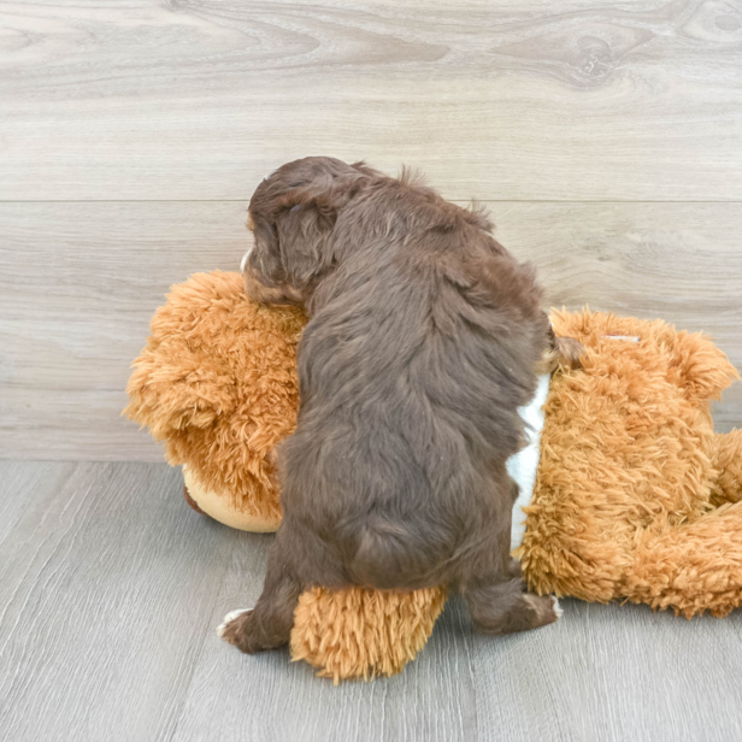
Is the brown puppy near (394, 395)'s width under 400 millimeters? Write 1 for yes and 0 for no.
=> 1
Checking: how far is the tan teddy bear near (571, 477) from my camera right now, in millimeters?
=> 679 millimeters
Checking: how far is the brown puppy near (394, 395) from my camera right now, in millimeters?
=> 595 millimeters
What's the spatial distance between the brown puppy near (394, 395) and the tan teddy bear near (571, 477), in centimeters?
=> 15.1 centimeters
